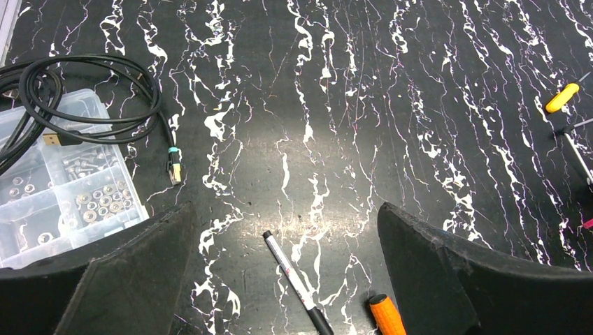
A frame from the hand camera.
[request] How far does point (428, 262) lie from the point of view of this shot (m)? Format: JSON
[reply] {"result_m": 0.095}
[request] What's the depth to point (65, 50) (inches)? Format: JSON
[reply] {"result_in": 15.5}
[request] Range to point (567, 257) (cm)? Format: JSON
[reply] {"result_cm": 43.0}
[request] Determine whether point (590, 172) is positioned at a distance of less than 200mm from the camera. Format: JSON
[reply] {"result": false}
